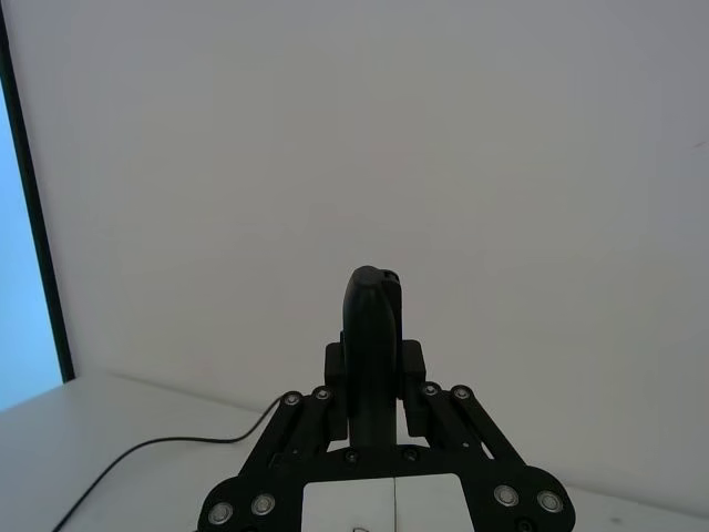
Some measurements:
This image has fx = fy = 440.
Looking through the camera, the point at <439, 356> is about 52.3 centimeters away.
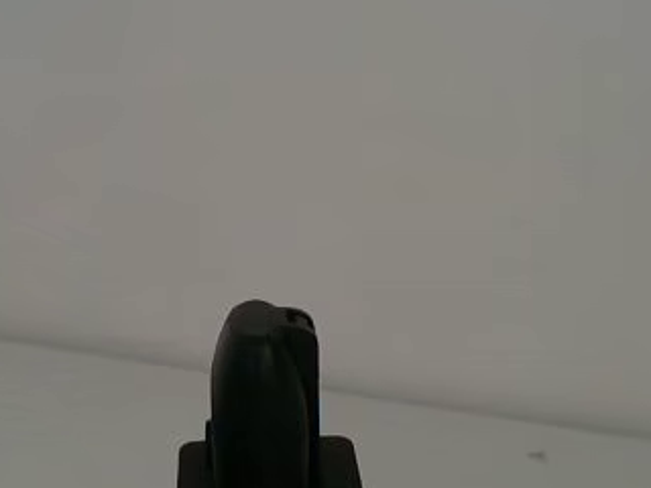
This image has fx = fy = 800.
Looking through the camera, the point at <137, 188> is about 49.3 centimeters away.
